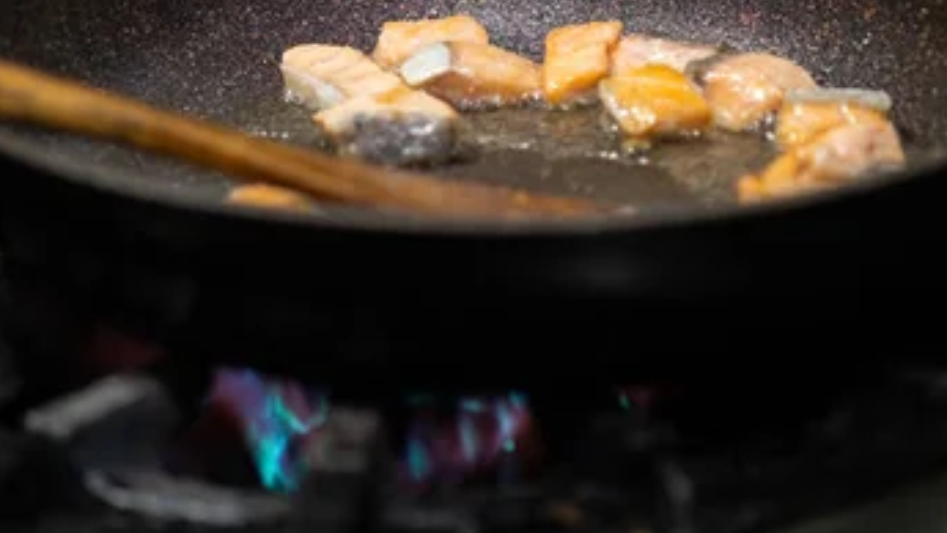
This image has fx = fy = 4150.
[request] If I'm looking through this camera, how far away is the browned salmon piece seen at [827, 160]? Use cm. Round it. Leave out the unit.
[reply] 104
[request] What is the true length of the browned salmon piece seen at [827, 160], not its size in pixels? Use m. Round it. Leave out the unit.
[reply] 0.04
